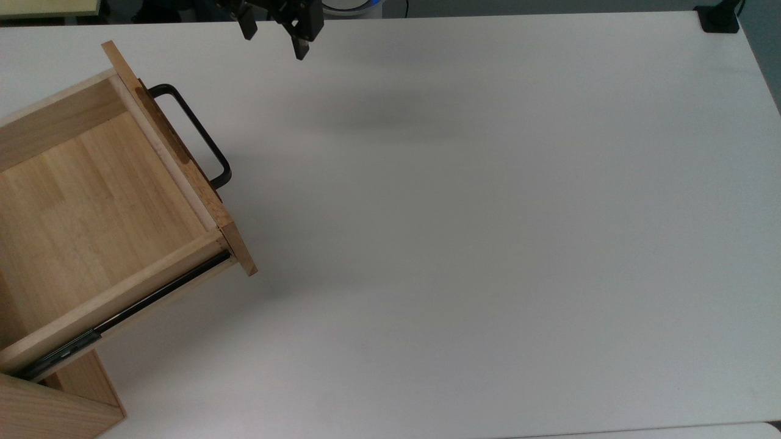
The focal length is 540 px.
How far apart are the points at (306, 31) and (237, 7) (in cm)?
8.8
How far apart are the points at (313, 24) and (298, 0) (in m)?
0.030
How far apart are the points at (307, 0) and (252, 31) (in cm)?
14.2
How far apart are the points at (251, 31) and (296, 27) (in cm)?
8.8
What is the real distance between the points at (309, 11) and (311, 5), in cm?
0.6
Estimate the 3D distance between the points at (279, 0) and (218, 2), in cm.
9.7
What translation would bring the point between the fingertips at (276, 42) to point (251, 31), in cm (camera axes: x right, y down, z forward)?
-3.2, -1.5, 0.3
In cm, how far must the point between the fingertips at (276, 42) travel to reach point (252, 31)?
3.6
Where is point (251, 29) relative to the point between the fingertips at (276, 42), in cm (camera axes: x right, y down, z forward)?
-3.1, -1.7, 0.1
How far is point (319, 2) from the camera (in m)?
0.589
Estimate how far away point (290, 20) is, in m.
0.608
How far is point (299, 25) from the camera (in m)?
0.621
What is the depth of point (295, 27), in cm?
61.5
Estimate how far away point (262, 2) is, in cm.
58.7
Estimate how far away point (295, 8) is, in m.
0.610
